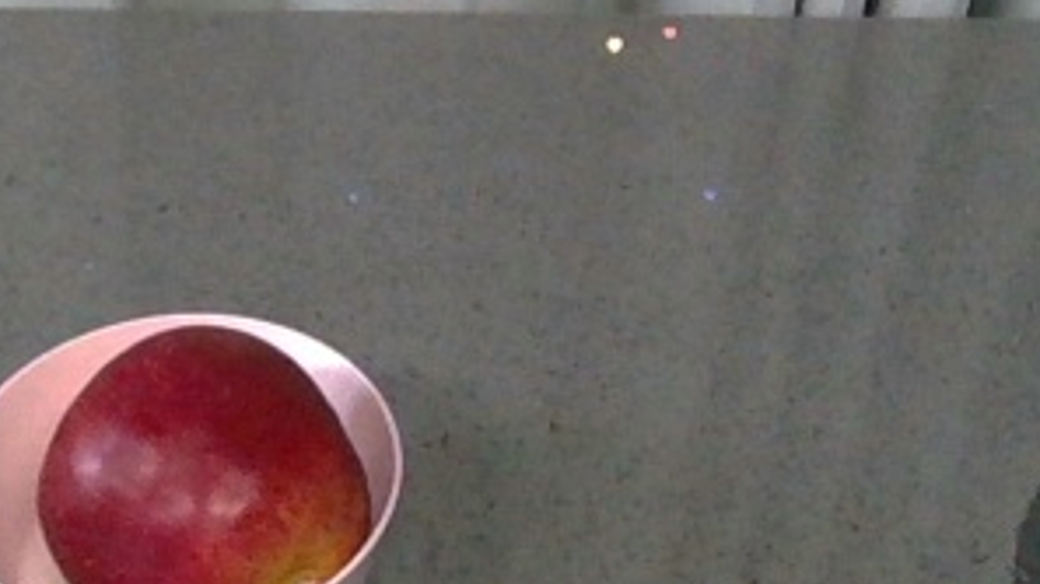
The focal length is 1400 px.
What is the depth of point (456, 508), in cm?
42.7
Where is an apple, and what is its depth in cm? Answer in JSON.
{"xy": [204, 498], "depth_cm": 34.3}
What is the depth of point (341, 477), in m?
0.360
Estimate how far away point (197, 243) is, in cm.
54.7
